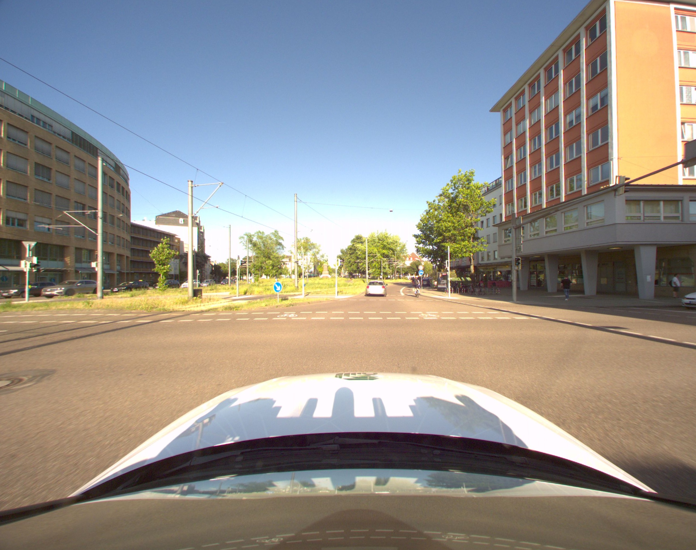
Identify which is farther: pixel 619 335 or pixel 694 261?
pixel 694 261

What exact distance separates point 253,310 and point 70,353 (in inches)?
277

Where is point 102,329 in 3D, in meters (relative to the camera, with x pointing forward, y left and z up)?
(8.02, 7.70, -1.70)

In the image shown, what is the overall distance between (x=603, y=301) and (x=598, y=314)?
350 inches

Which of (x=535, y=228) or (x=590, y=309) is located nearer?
(x=590, y=309)

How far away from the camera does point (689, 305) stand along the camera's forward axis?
47.2 ft

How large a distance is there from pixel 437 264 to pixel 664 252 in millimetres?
22932

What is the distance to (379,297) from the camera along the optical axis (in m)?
21.0

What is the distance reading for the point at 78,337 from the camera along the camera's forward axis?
7.05 metres

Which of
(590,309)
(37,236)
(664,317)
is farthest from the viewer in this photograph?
(37,236)

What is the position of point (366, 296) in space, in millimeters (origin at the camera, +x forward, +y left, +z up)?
(22034, -1174, -1900)

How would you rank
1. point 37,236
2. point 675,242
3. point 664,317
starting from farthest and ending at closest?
1. point 37,236
2. point 675,242
3. point 664,317

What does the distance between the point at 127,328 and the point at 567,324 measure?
1414cm

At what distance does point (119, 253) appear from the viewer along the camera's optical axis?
52427 mm

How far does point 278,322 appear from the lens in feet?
29.0

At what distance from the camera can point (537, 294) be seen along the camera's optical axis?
83.0ft

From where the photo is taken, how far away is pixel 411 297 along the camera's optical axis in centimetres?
2168

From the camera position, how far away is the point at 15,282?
3297 centimetres

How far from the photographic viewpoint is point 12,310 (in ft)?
40.7

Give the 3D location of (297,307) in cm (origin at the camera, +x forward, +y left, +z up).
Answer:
(1327, 282, -173)

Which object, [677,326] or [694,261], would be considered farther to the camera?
[694,261]

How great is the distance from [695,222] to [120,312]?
36.7 meters

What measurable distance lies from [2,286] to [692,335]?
188 feet
